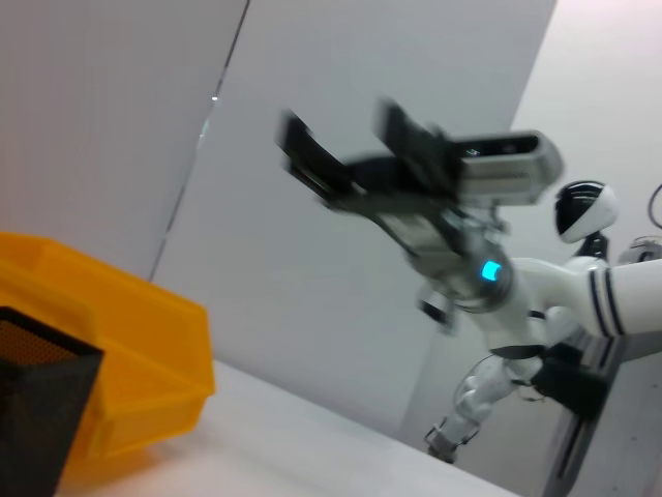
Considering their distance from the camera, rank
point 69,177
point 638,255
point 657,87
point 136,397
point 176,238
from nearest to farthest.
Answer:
point 136,397 → point 69,177 → point 176,238 → point 638,255 → point 657,87

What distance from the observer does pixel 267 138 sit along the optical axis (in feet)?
2.895

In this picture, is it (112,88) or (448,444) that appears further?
(448,444)

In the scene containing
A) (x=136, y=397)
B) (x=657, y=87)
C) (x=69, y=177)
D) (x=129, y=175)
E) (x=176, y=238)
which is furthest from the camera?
(x=657, y=87)

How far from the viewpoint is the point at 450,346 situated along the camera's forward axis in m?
2.521

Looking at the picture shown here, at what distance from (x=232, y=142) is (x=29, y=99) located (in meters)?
0.337

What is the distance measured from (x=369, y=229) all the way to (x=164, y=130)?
299mm

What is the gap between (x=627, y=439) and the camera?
184.2cm

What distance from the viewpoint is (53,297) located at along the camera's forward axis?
1.380 feet

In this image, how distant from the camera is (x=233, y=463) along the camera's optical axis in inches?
21.90

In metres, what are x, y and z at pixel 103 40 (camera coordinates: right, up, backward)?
(-0.226, 0.216, -0.653)

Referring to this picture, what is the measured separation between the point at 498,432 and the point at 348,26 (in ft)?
6.580

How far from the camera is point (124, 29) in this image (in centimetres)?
68.4

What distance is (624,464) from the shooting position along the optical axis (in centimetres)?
183.9

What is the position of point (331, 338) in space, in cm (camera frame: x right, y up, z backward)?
(1.0, -11.9, -86.2)

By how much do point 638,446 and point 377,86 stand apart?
4.944ft

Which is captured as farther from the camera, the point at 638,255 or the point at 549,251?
the point at 549,251

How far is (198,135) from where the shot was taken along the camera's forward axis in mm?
896

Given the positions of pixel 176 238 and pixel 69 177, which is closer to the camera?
pixel 69 177

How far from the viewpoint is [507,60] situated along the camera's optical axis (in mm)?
837

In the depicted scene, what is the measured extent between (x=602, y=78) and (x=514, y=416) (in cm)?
134.7

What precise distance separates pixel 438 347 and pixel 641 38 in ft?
4.658

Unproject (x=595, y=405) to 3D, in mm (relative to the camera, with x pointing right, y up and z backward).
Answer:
(803, -457, -1885)
